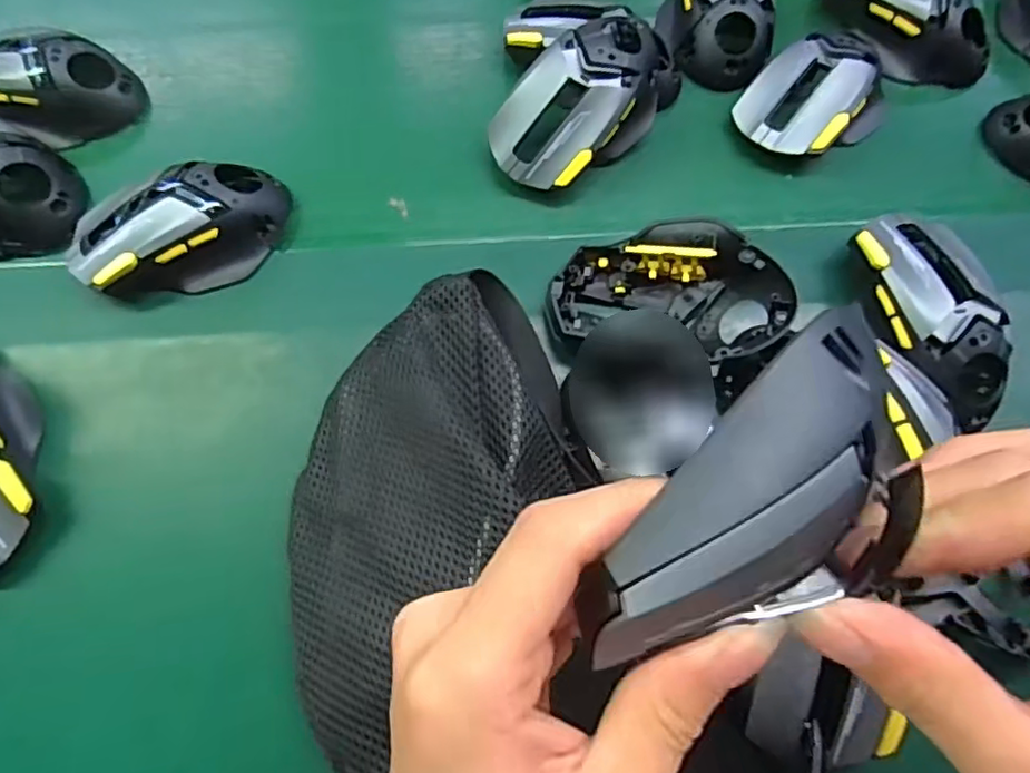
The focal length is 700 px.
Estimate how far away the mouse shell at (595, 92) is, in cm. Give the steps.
Opposite edges: (507, 177), (654, 31)
True size ~ 12.4 cm
Size in the image = sqrt((654 - 507)**2 + (177 - 31)**2) = 207 px
Depth = focal length * true size / size in the image = 700 * 12.4 / 207 = 41.9 cm
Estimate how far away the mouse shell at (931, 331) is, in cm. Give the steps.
Opposite edges: (852, 234), (1000, 405)
True size ~ 12.0 cm
Size in the image = sqrt((1000 - 852)**2 + (405 - 234)**2) = 226 px
Depth = focal length * true size / size in the image = 700 * 12.0 / 226 = 37.2 cm
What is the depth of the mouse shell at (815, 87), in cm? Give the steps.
Opposite edges: (731, 109), (879, 109)
True size ~ 9.2 cm
Size in the image = 879 - 731 = 148 px
Depth = focal length * true size / size in the image = 700 * 9.2 / 148 = 43.5 cm
